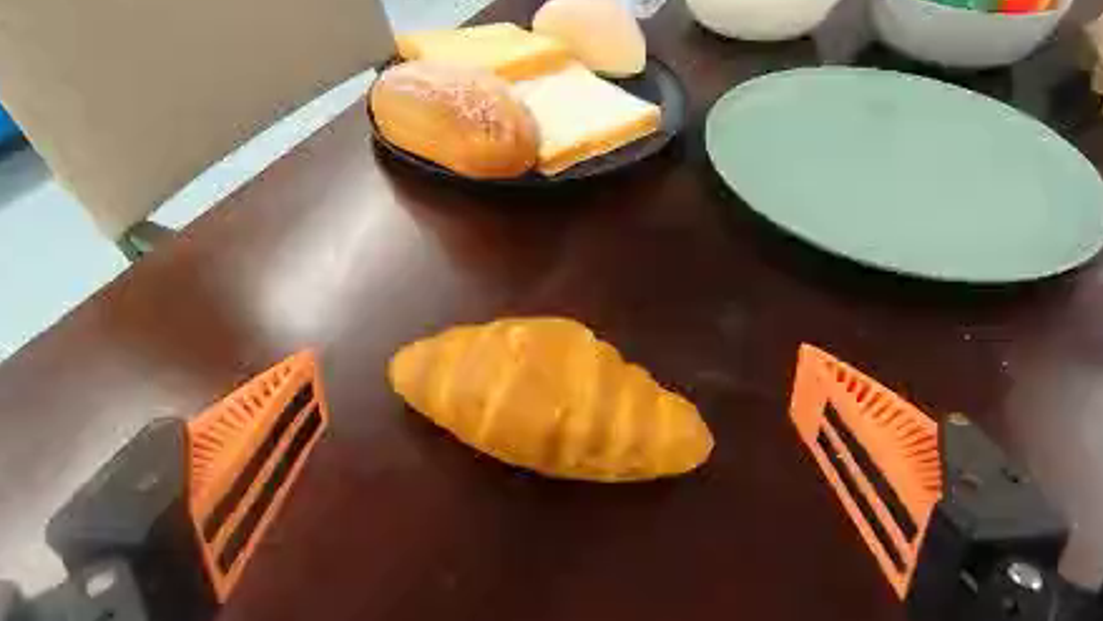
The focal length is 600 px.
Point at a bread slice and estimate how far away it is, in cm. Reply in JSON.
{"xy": [589, 119], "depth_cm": 44.8}
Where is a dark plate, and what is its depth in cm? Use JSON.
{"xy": [654, 84], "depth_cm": 51.6}
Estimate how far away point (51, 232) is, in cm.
140.5
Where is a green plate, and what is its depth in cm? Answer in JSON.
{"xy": [905, 172], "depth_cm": 42.6}
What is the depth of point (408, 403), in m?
0.27
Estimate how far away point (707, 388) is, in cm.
29.5
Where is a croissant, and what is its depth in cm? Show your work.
Location: (531, 390)
Opposite edges: (406, 347), (709, 448)
Apparent span = √((709 − 406)² + (448 − 347)²) = 319 px
Real span ≈ 13.8 cm
Depth = focal length × real span ÷ apparent span = 600 × 13.8 ÷ 319 = 26.0 cm
